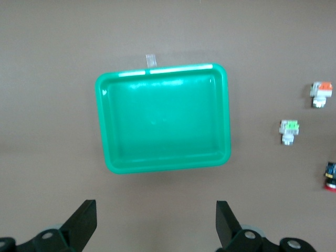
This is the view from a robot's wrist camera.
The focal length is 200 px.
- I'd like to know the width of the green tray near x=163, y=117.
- 0.330 m
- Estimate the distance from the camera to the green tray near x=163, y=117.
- 0.546 m
